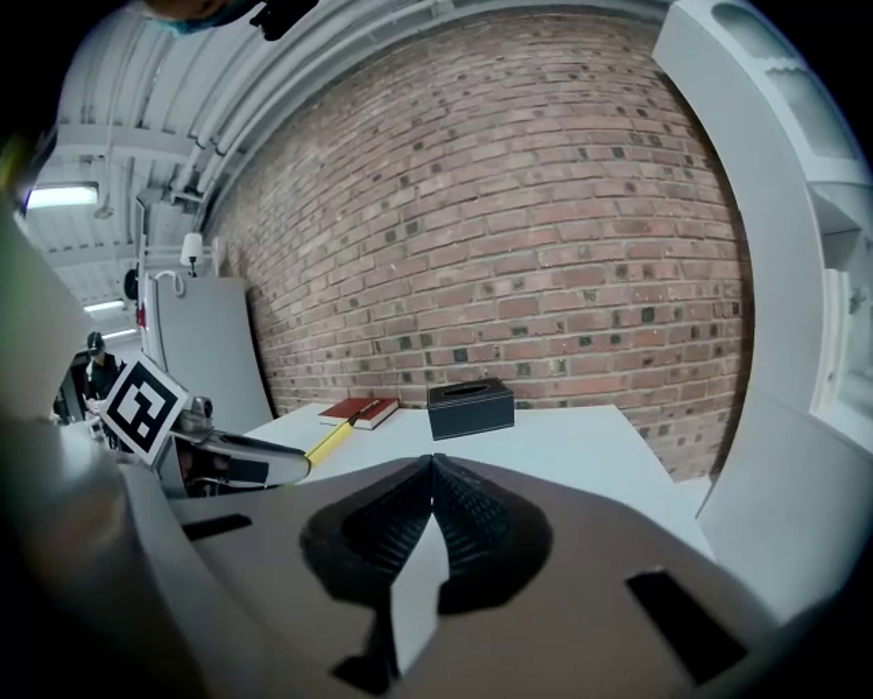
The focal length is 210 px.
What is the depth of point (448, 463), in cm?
9.8
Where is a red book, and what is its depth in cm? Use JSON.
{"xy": [371, 418], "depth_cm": 57.7}
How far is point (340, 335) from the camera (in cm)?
74.6
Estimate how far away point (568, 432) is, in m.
0.39
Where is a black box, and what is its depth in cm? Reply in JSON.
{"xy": [474, 406], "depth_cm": 45.0}
